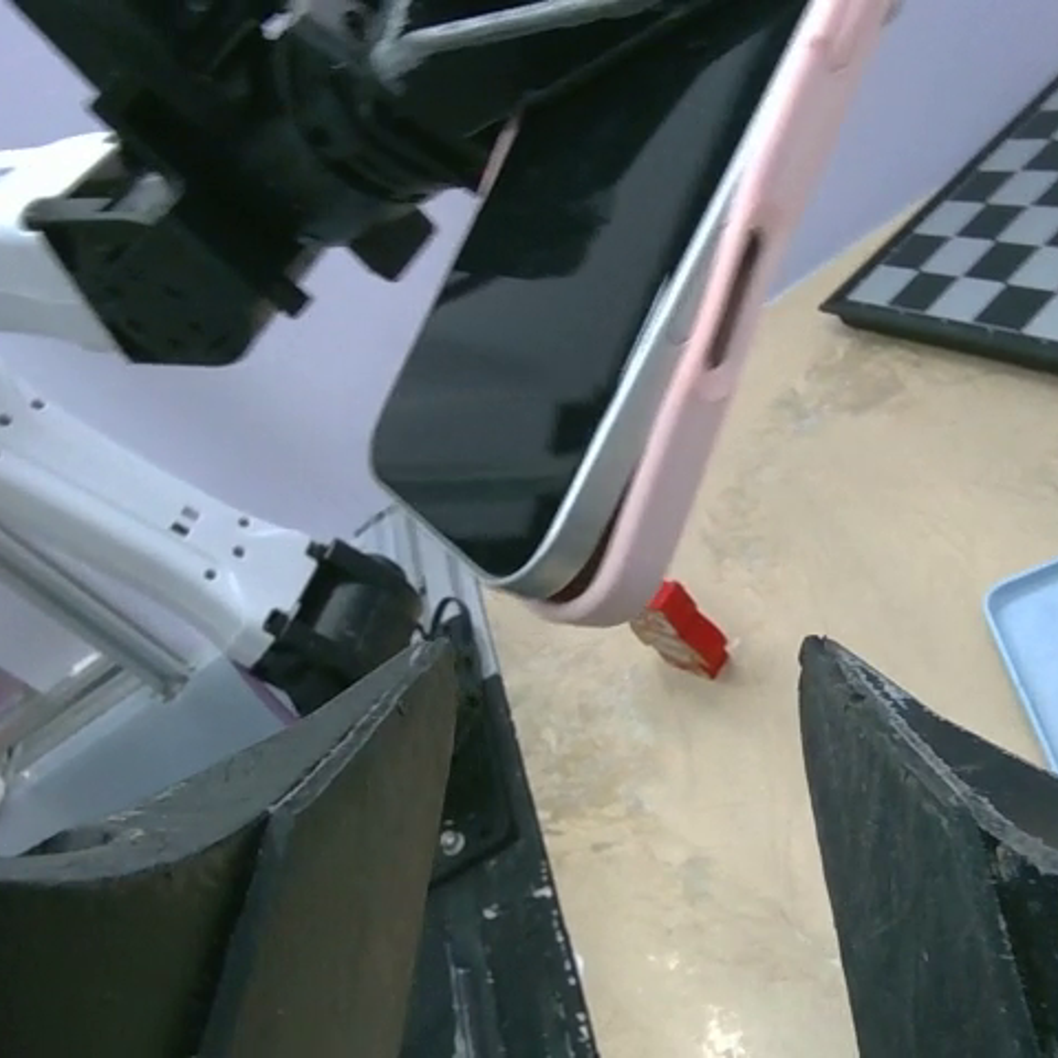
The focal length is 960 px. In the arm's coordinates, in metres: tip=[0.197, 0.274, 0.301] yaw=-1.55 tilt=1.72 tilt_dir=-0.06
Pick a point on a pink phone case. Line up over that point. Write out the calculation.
Pink phone case: pixel (834, 42)
Where the gripper would land: (616, 711)
Gap right in the picture ≈ 0.068 m
Gap up in the picture ≈ 0.032 m
Picture right, in the arm's axes = (cos(yaw), sin(yaw)) = (cos(-1.55), sin(-1.55)) = (0.021, -1.000)
Picture up, in the arm's axes = (-sin(yaw), cos(yaw)) = (1.000, 0.021)
Move = gap right · picture right + gap up · picture up = 0.068 · (0.021, -1.000) + 0.032 · (1.000, 0.021) = (0.033, -0.067) m
Target = tip + move = (0.197, 0.274) + (0.033, -0.067) = (0.230, 0.207) m
Distance to move = √(0.033² + (-0.067)²) = 0.075 m
Lined up to begin with (within 0.02 m)? 0.075 ≥ 0.02, so no
